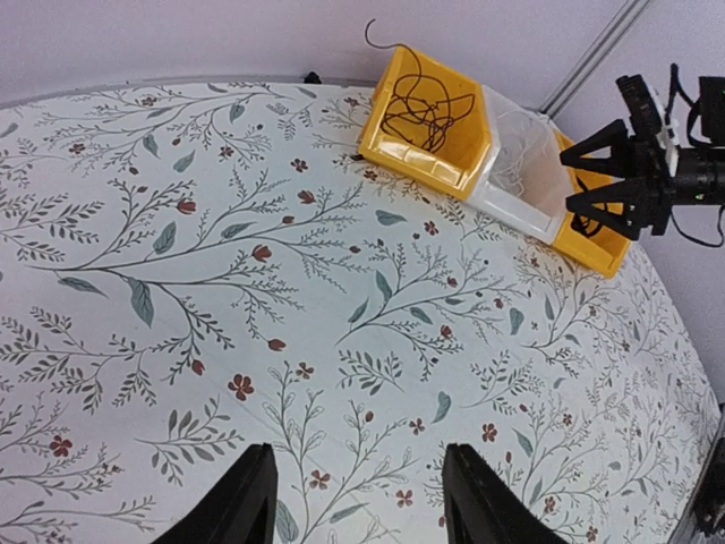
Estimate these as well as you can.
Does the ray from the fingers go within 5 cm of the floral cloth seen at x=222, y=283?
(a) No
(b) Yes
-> a
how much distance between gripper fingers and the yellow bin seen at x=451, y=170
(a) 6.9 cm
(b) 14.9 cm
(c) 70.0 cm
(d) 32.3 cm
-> d
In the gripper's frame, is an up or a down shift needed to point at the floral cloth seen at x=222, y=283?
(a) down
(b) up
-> a
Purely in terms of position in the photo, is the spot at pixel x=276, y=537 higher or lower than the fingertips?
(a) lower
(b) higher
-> a
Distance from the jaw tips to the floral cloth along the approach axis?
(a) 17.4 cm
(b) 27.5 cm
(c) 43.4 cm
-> a
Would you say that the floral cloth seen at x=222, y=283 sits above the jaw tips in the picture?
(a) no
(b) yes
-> b
